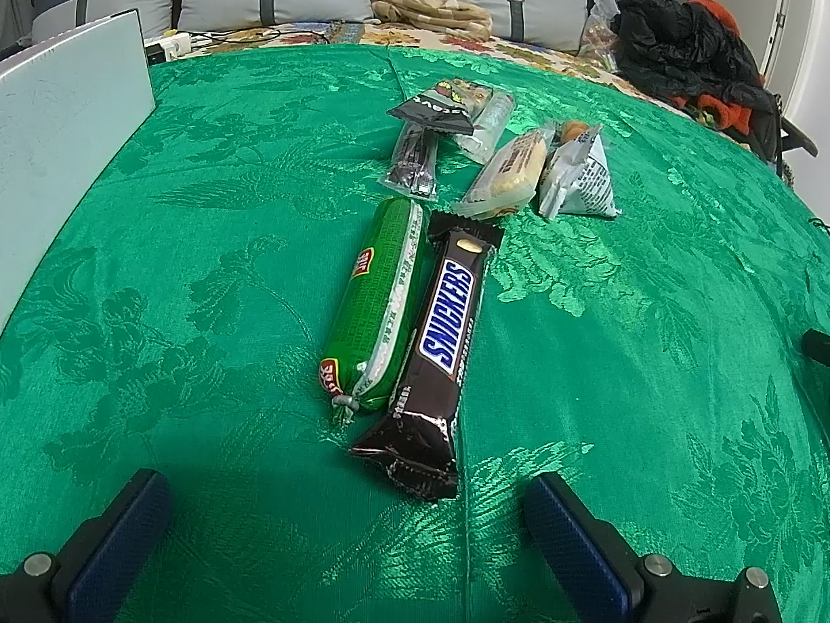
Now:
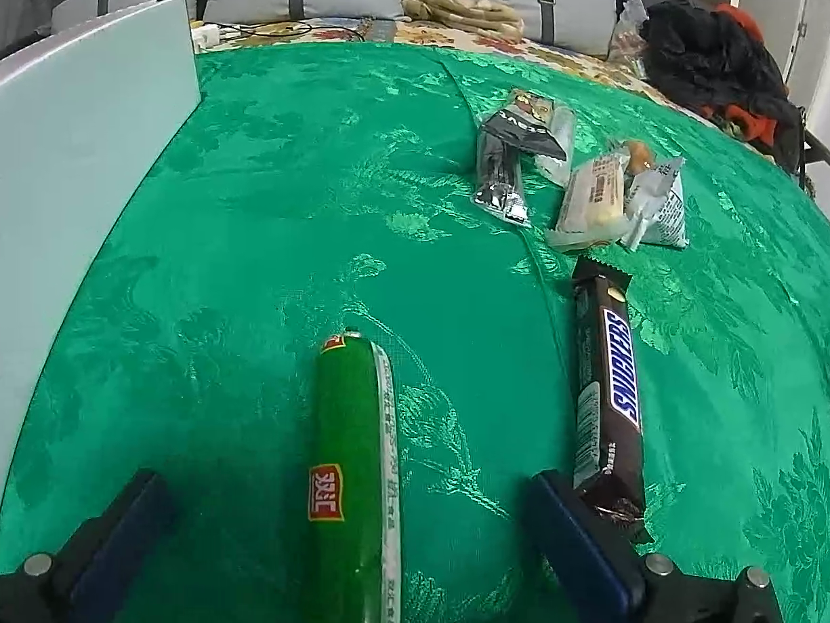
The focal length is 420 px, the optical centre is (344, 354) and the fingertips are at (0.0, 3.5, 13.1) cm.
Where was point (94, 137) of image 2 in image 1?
[46, 145]
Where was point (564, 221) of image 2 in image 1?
[471, 192]
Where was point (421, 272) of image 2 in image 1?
[322, 248]
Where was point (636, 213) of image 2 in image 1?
[554, 182]
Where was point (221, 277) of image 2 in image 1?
[146, 262]
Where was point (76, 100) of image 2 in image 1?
[29, 113]
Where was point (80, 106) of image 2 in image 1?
[34, 118]
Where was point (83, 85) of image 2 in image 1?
[36, 99]
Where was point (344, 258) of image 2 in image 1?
[252, 239]
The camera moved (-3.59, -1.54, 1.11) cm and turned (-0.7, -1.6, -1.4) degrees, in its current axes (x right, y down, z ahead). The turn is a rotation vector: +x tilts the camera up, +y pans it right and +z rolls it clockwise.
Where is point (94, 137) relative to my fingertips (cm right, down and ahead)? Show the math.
Match in image 1: (46, 145)
Lens distortion: too large to triangulate
Depth ≈ 16.0 cm
Right of the camera ≈ -12.4 cm
Down from the camera ≈ -10.8 cm
From the fingertips = (right, down, depth) − fingertips = (-12.4, -10.8, 16.0) − (0.0, 3.5, 13.1) = (-12.4, -14.3, 2.9) cm
Between the fingers? no
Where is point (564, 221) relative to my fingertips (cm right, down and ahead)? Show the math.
Match in image 1: (471, 192)
Lens distortion: too large to triangulate
Depth ≈ 17.2 cm
Right of the camera ≈ 10.5 cm
Down from the camera ≈ -6.3 cm
From the fingertips = (right, down, depth) − fingertips = (10.5, -6.3, 17.2) − (0.0, 3.5, 13.1) = (10.5, -9.8, 4.1) cm
Between the fingers? no
